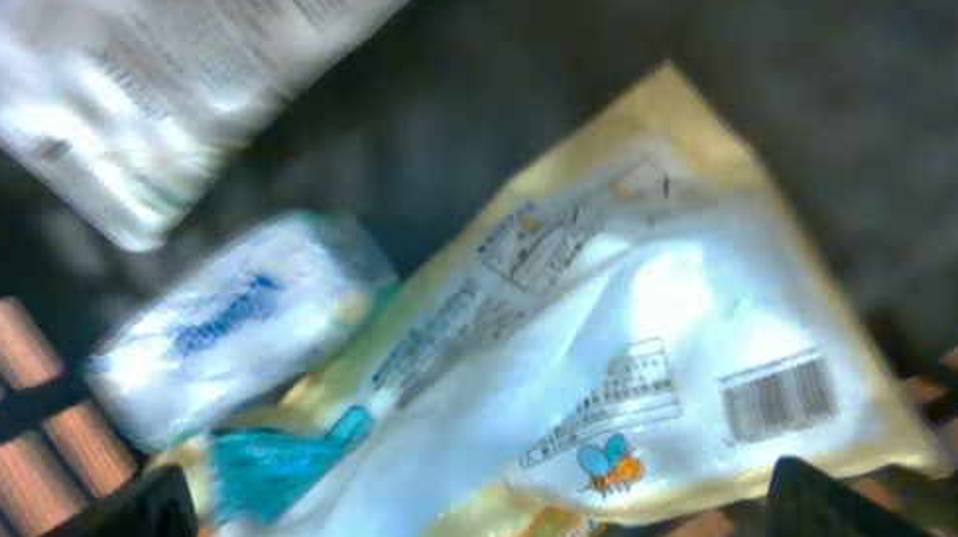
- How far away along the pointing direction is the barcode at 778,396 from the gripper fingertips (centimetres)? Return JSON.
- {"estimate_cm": 6.0}
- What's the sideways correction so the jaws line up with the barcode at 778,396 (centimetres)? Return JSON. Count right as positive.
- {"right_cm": 7.5}
